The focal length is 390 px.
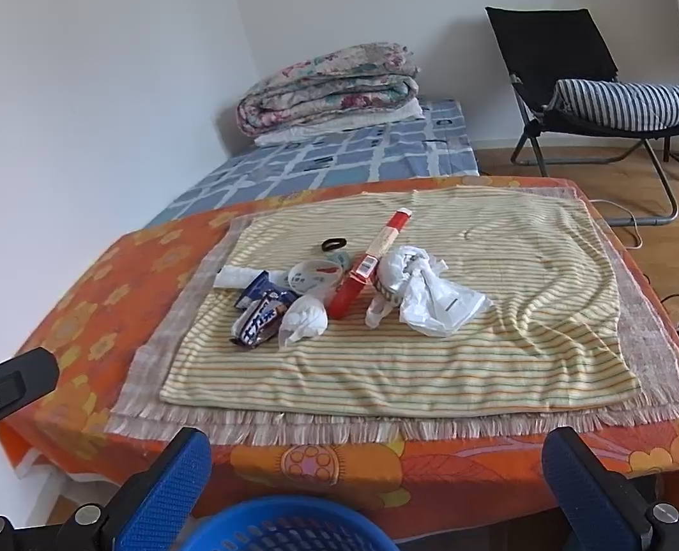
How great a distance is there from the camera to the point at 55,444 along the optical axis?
18.87 inches

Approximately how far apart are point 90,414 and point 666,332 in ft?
2.34

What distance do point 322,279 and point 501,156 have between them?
1.57 m

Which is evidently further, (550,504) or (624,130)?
(624,130)

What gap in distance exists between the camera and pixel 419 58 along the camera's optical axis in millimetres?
1718

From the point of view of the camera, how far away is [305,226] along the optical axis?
66.8cm

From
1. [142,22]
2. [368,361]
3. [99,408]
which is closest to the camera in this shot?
[368,361]

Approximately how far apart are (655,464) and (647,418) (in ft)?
0.15

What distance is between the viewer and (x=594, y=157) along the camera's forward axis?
1503mm

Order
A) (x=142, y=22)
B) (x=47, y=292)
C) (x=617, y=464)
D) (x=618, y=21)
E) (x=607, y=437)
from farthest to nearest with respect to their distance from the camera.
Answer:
(x=618, y=21) → (x=142, y=22) → (x=47, y=292) → (x=607, y=437) → (x=617, y=464)

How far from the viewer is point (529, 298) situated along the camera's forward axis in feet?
1.34

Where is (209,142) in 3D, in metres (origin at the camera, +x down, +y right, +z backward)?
(-0.561, -0.547, -1.514)

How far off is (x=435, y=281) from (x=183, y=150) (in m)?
1.27

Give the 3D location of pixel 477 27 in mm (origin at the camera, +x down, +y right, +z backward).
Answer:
(-1229, 626, -1552)

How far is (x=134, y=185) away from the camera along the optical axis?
1121mm

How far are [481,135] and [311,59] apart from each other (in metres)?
0.96

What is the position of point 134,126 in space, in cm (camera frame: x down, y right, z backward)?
(-50.5, -68.2, -110.9)

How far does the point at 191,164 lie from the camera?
1.41 metres

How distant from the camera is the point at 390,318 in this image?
42.6cm

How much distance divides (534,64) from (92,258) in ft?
5.73

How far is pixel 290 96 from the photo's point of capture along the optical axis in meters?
1.45

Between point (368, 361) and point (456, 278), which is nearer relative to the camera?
point (368, 361)
